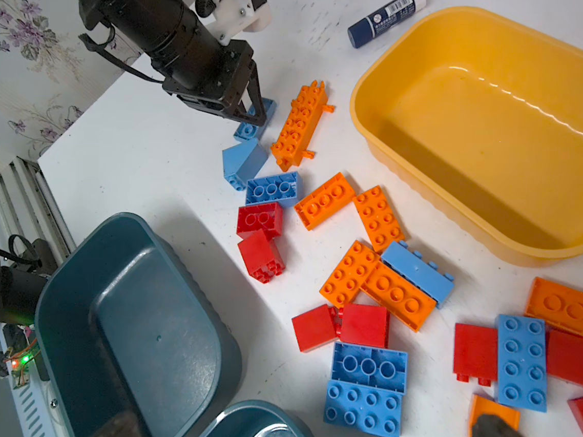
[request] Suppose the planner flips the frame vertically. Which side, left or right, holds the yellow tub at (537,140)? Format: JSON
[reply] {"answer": "right"}
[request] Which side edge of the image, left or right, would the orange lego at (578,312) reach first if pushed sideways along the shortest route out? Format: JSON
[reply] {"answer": "right"}
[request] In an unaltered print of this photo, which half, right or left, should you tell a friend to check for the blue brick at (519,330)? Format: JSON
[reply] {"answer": "right"}
